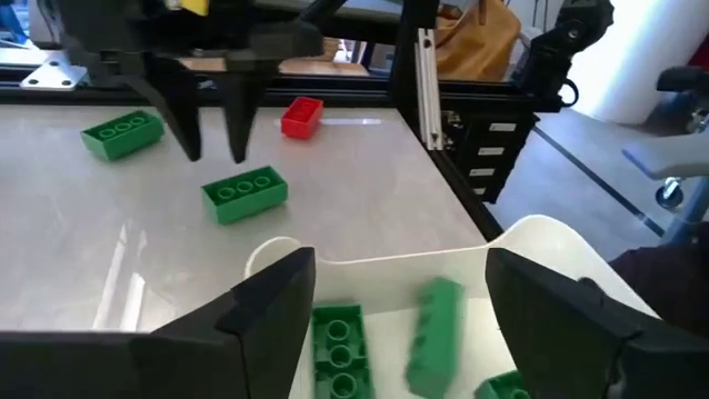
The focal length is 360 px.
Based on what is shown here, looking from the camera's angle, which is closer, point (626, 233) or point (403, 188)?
point (403, 188)

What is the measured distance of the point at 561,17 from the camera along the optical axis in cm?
48.9

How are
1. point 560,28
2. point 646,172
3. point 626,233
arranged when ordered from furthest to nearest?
point 626,233 → point 646,172 → point 560,28

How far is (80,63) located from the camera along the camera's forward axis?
0.255 m

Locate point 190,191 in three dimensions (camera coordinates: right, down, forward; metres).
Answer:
(-0.150, -0.007, 0.329)

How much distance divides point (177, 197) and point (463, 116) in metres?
0.424

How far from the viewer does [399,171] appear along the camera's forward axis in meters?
0.401

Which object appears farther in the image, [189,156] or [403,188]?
[403,188]

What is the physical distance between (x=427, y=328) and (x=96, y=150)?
0.345 metres

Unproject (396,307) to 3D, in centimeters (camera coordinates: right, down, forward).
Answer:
(2.9, 7.6, 25.2)

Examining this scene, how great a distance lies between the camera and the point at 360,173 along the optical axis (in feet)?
1.274

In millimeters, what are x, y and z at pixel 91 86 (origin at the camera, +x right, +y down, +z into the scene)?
(-309, -133, 423)

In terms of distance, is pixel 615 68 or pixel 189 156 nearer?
pixel 189 156

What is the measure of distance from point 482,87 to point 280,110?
12.98 inches

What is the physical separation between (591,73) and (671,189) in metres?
1.278

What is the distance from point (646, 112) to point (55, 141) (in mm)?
3413

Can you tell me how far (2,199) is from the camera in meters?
0.291

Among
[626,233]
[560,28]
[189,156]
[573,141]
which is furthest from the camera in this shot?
[573,141]

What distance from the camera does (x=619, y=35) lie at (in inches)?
96.48

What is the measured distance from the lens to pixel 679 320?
494mm

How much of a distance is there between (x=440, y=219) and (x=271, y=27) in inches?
8.71

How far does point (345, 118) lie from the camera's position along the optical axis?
19.10 inches

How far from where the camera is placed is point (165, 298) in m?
0.242
